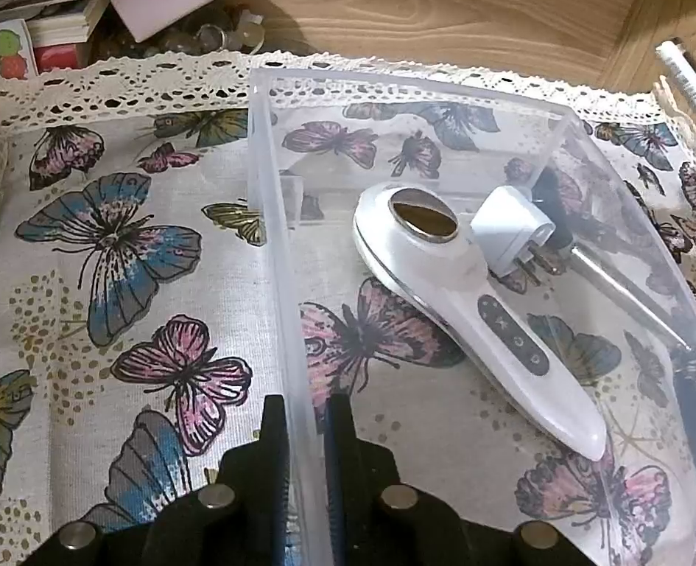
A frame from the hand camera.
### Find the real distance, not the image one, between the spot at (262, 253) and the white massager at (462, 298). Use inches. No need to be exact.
4 inches

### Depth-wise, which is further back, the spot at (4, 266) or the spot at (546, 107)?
the spot at (546, 107)

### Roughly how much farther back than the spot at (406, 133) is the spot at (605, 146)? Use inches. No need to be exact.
6 inches

